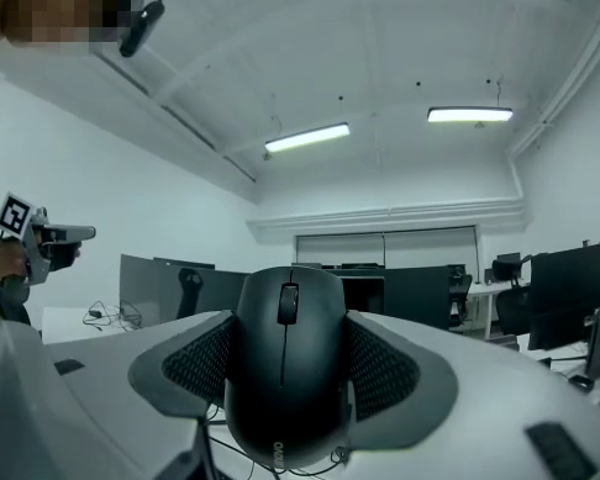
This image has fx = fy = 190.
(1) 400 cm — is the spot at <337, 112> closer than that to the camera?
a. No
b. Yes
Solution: b.
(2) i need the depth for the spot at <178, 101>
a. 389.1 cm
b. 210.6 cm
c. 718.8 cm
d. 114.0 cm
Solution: b.
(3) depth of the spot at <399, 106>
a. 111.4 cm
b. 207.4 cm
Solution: b.
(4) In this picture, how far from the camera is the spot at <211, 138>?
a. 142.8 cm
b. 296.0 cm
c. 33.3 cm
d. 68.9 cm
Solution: b.
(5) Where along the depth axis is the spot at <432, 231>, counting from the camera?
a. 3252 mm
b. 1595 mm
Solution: a.
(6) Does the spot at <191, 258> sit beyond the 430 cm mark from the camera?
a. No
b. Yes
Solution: a.
